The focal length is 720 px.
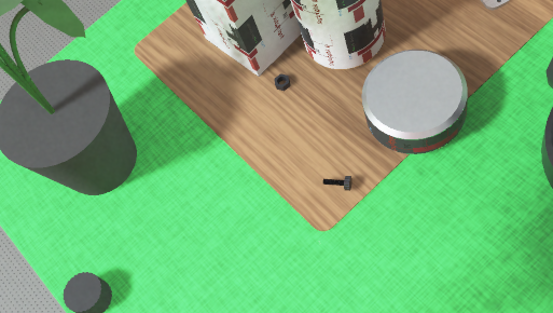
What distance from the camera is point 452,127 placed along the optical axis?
565mm

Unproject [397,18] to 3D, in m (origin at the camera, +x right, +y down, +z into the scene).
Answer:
(0.110, -0.125, 0.653)

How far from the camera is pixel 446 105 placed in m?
0.564

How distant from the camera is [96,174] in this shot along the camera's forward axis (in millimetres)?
601

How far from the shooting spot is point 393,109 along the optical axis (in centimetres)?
57.3

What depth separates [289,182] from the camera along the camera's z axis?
0.604 metres

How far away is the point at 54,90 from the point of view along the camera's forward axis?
591 millimetres

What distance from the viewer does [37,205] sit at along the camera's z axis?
653 mm

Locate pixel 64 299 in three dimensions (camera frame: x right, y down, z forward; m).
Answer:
(-0.171, 0.115, 0.583)

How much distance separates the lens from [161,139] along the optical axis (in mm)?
654

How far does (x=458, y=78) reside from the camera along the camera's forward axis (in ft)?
1.877
